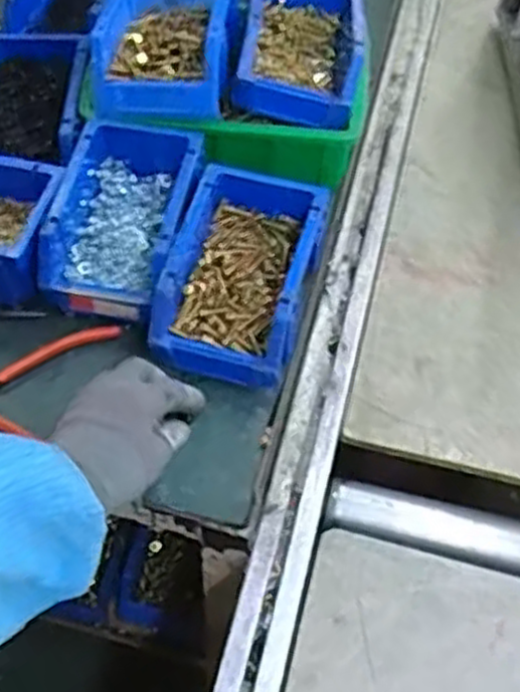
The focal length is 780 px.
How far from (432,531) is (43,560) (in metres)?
0.29

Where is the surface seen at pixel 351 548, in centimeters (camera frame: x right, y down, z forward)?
(6.5, 14.4, 55.1)

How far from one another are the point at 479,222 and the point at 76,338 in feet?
1.25

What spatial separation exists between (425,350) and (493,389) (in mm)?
63

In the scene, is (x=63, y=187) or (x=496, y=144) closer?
(x=63, y=187)

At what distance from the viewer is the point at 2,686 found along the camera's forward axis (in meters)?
1.17

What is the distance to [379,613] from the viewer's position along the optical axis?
528 millimetres

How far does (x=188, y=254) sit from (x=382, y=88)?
0.35 m

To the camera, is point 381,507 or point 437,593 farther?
point 381,507

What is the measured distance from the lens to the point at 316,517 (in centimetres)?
57.2

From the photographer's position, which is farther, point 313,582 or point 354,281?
point 354,281

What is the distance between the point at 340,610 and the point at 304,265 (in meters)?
0.25

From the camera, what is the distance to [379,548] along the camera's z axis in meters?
0.55

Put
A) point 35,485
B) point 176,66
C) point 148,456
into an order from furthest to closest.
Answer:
point 176,66
point 148,456
point 35,485

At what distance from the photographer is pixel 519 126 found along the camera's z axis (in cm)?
80.3

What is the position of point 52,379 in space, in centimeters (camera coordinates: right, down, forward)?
(-16.4, 2.6, 61.1)

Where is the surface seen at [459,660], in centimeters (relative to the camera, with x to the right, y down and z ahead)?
(13.0, 20.6, 51.1)

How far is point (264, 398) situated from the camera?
0.59 metres

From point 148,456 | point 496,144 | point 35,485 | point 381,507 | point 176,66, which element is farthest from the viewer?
point 496,144

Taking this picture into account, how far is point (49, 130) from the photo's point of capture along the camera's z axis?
0.70 metres

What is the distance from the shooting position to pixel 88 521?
43.6cm

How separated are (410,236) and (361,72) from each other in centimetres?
15.2

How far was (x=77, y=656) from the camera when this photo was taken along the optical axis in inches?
46.90
